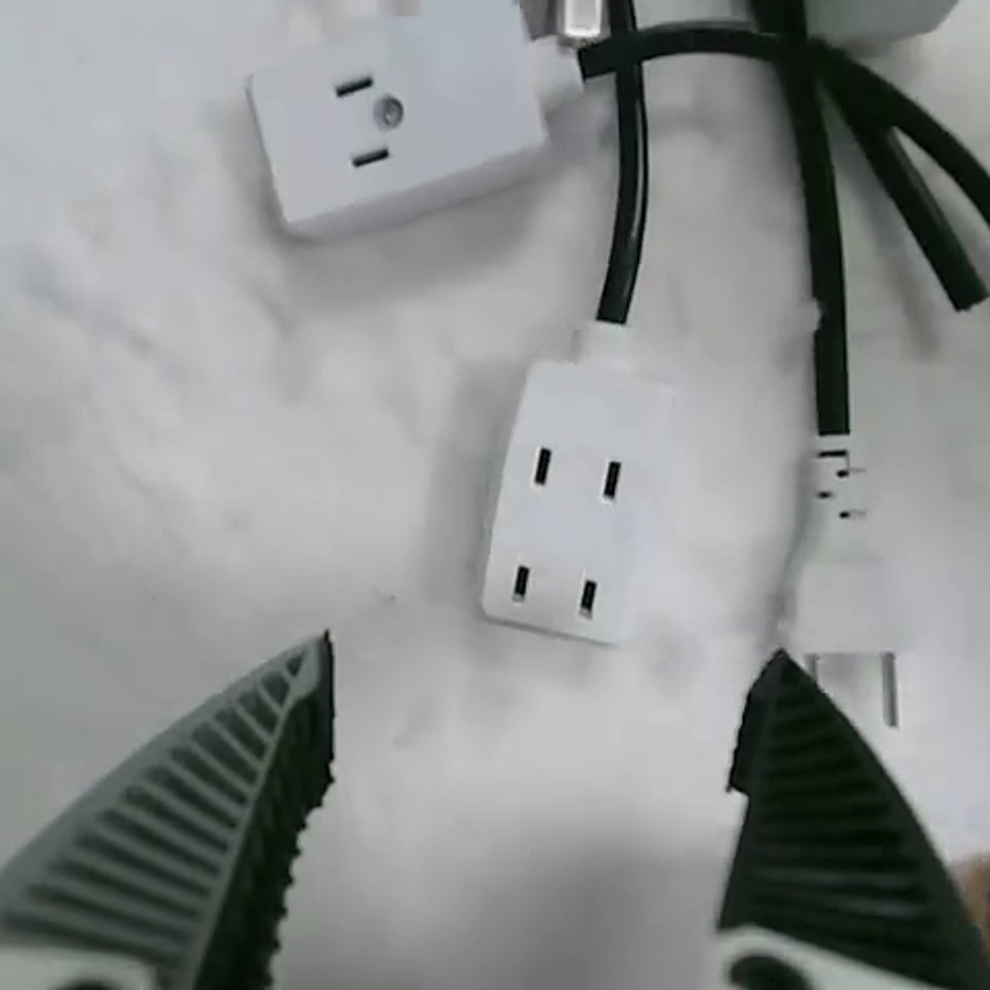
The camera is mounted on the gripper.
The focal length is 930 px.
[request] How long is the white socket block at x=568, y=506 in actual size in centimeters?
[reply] approximately 5.7 centimeters
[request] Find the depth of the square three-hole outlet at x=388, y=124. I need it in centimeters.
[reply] approximately 16.6 centimeters
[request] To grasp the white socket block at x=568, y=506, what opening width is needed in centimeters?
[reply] approximately 2.4 centimeters
